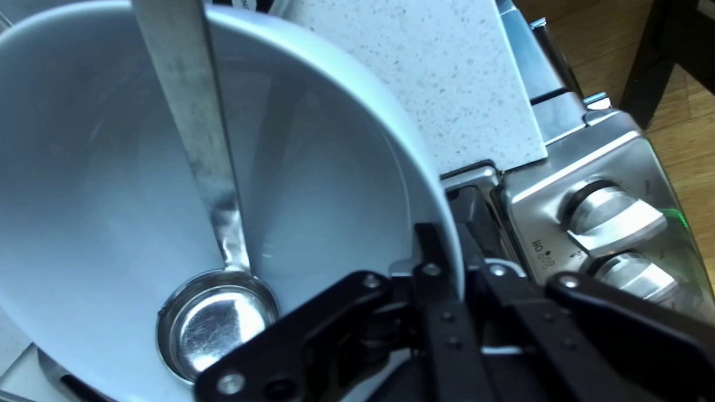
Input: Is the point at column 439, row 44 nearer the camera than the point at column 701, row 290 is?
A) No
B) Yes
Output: B)
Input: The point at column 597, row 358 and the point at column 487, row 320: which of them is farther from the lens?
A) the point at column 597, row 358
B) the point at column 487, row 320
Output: B)
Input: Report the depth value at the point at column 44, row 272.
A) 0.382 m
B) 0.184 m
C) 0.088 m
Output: B)
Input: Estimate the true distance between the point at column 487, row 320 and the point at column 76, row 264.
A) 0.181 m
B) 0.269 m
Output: A)
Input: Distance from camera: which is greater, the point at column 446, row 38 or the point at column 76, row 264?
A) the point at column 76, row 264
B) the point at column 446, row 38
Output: B)
